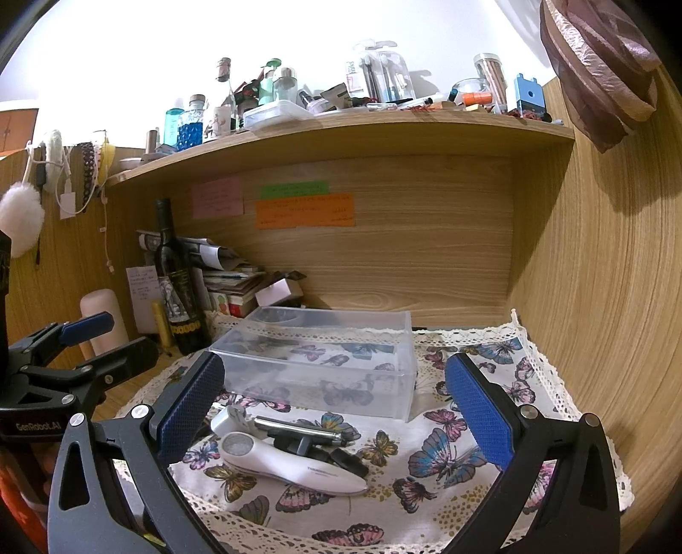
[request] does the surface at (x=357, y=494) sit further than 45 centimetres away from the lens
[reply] nope
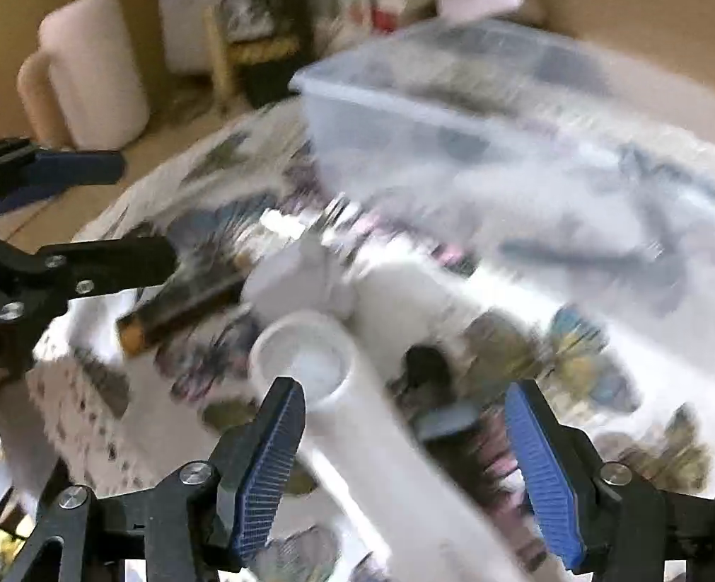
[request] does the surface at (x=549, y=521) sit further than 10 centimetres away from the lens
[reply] nope
